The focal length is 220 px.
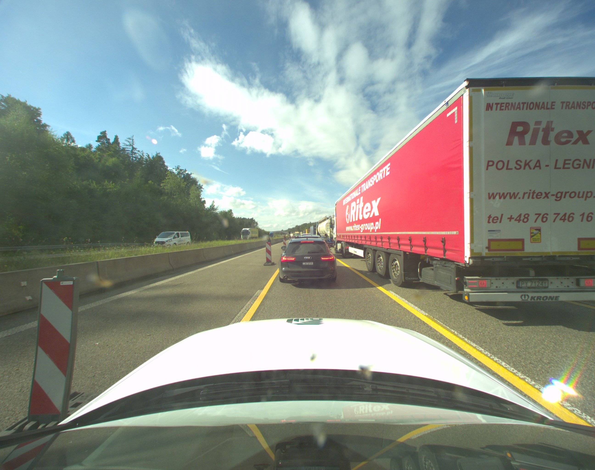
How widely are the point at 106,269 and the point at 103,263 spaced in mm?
240

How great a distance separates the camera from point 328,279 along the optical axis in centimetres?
674

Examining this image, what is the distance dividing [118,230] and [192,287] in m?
36.3

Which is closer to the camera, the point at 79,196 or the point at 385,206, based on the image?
the point at 385,206

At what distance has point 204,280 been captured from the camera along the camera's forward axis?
25.4ft

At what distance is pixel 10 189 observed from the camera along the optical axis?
20.0 m

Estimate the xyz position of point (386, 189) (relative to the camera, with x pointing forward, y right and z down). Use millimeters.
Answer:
(6957, 2642, -1359)

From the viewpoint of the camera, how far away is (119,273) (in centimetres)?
745

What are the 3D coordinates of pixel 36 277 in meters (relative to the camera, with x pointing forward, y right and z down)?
(5.15, -6.13, 1.00)

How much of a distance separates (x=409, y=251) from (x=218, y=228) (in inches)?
2541

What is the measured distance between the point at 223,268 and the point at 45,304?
19.3 feet

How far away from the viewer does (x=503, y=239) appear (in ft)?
11.3

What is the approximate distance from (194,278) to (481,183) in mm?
8695

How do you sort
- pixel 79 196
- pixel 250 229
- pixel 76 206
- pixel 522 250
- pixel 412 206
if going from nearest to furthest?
pixel 522 250 < pixel 412 206 < pixel 76 206 < pixel 79 196 < pixel 250 229

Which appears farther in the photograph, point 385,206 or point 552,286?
point 385,206

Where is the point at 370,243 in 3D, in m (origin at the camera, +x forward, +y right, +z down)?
(8.63, 2.69, 0.37)

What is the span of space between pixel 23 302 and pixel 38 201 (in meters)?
26.2

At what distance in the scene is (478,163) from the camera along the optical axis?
11.4 ft

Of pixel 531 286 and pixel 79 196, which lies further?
pixel 79 196

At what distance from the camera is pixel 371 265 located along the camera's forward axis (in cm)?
887

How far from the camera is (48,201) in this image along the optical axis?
22.2m

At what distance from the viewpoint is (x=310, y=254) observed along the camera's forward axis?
6.59m

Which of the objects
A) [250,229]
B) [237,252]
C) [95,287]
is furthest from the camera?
[250,229]
